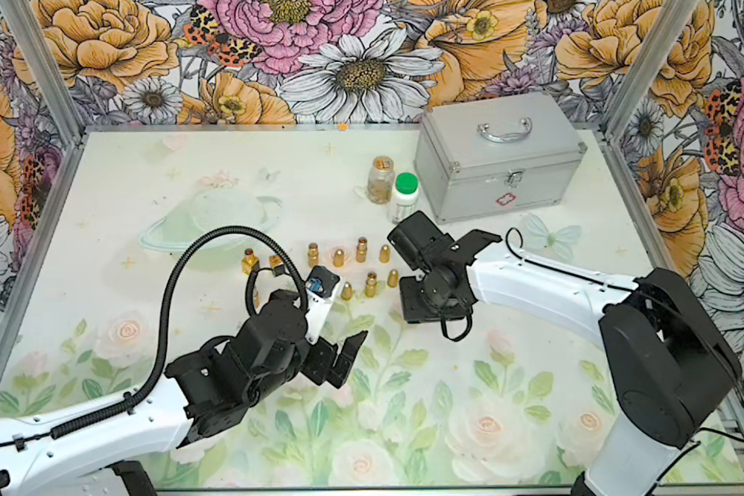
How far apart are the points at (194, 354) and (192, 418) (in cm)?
8.7
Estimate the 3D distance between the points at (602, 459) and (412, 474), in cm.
27.8
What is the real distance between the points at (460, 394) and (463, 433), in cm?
5.6
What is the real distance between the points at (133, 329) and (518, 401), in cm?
62.7
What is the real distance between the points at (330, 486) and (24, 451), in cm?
46.6
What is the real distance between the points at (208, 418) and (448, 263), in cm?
31.8
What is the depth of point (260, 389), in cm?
63.1
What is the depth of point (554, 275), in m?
0.571
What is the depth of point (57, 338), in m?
0.932
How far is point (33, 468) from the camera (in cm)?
45.0
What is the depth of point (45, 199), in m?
1.168
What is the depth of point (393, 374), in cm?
89.8
